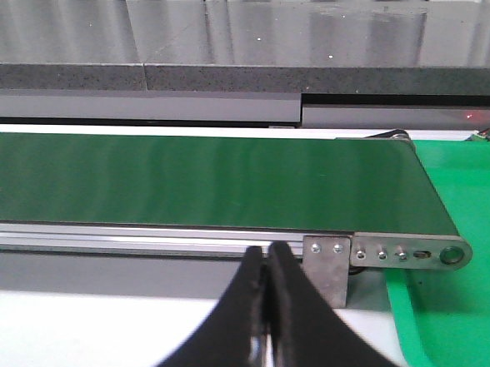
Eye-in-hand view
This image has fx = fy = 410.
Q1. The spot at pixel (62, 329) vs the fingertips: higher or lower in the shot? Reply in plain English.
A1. The spot at pixel (62, 329) is lower in the shot.

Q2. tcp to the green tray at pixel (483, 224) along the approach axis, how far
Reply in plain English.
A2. Approximately 26.5 cm.

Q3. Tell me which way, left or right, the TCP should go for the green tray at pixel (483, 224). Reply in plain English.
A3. The answer is right.

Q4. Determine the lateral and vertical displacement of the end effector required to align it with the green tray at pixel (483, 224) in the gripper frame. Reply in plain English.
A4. It's 21.2 cm right and 12.9 cm down in the gripper's frame.

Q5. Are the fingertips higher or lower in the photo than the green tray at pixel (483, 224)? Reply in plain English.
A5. In the photo, the fingertips appear lower than the green tray at pixel (483, 224).

